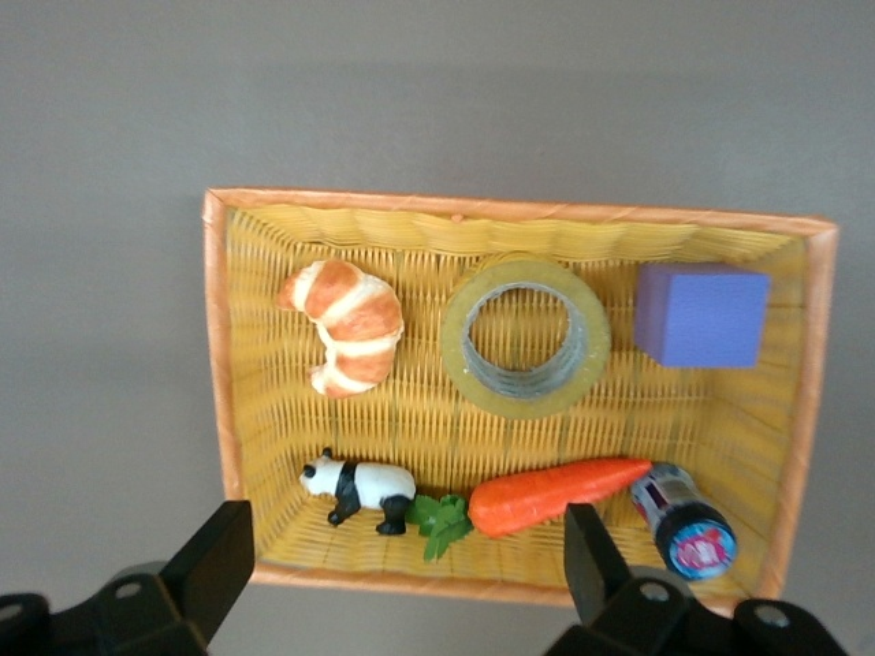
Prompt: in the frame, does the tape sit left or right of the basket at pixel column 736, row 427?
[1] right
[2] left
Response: [2]

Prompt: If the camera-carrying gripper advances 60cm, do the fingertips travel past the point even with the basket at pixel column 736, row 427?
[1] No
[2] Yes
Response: [2]

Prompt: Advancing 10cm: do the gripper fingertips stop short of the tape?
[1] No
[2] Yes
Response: [2]

